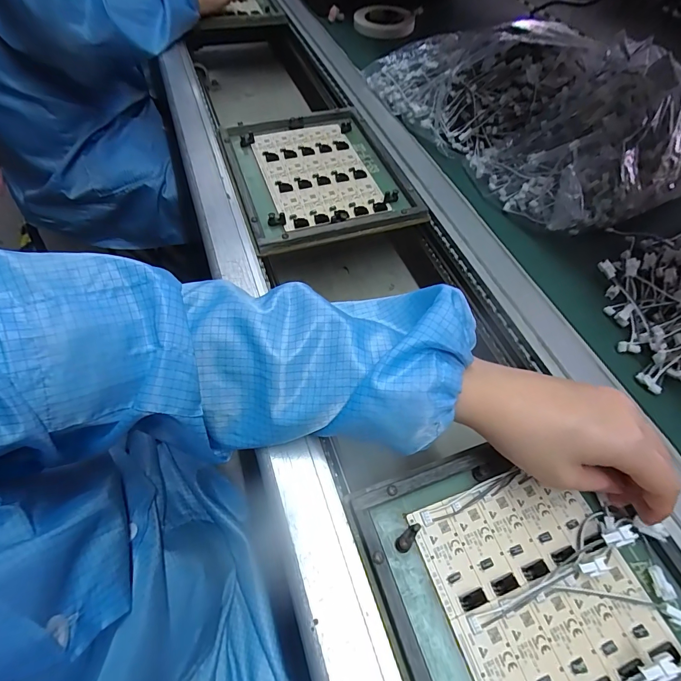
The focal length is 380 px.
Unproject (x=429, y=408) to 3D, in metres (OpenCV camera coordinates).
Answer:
(0.053, 0.041, 0.224)

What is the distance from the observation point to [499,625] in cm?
23.7

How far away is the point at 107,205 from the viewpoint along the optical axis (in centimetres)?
79.2

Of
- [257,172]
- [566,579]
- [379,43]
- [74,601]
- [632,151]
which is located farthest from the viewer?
[379,43]

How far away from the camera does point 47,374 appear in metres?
0.198

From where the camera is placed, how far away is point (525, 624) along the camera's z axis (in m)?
0.238

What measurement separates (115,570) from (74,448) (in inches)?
3.47

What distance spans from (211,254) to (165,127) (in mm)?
642

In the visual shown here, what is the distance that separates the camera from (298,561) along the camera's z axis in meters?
0.242

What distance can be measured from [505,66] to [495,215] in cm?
23.2

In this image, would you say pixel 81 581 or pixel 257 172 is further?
pixel 257 172

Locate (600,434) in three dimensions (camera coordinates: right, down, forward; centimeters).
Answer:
(14.8, 5.4, 21.5)

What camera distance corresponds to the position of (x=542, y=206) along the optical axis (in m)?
0.424

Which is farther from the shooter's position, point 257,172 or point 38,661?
point 257,172

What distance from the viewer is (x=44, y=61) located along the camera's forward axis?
583 mm

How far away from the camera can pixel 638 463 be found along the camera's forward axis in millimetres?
213

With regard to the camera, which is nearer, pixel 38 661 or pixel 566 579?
pixel 38 661

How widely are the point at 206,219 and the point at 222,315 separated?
0.213 m

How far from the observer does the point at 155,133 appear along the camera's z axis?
818 millimetres

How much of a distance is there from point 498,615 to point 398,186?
1.405ft

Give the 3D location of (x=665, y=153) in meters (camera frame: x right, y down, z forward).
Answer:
(0.333, -0.192, 0.393)

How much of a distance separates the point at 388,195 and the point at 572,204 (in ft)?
0.630

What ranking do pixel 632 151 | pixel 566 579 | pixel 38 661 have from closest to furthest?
1. pixel 38 661
2. pixel 566 579
3. pixel 632 151
